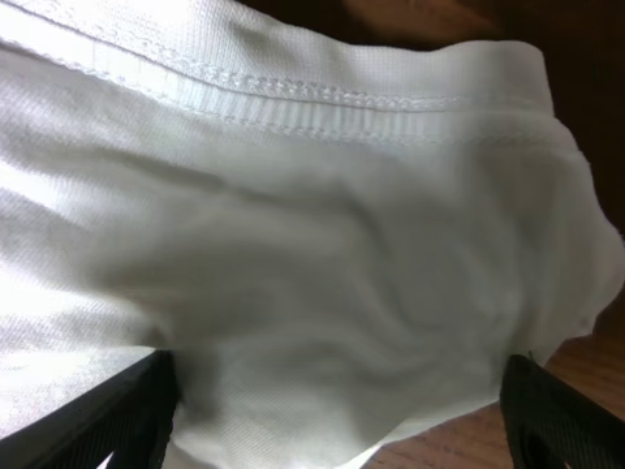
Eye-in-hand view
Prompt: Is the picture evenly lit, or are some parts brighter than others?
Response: The lighting is uneven, with the left side much brighter than the right.

Prompt: Let me know the depth of the cloth at (315,223). Use inches. No need to be exact. Answer in JSON.
Response: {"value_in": 4}

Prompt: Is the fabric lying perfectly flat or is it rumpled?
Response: It is rumpled, with soft folds and creases.

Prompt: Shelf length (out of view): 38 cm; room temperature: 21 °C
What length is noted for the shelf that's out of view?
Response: The shelf's length is given as 38 cm.

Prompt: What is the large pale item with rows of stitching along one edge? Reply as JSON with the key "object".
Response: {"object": "a piece of stitched fabric, possibly a garment"}

